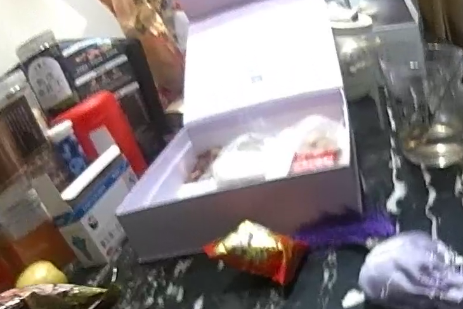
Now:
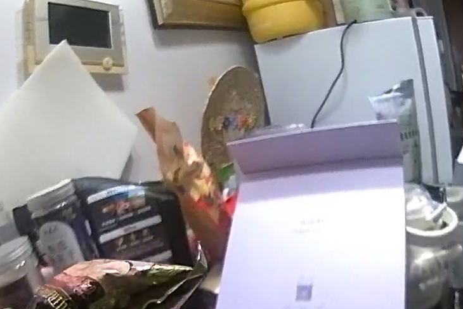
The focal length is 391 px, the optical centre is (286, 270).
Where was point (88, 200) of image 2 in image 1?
[63, 54]
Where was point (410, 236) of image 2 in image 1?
[335, 30]
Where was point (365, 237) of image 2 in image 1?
[298, 34]
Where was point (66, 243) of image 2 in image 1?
[54, 74]
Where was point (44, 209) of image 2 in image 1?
[33, 50]
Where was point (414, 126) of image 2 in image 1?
out of view
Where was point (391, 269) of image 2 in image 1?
[323, 50]
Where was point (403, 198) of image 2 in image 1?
[324, 6]
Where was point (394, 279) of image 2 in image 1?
[328, 55]
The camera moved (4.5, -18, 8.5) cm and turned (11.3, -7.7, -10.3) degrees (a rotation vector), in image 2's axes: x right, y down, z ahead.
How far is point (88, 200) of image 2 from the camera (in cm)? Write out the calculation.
Same point in image 1: (63, 54)
Lens distortion: too large to triangulate
Depth by eye ≈ 45.6 cm
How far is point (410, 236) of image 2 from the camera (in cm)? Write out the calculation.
Same point in image 1: (335, 30)
Lens distortion: too large to triangulate
Depth by eye ≈ 42.9 cm
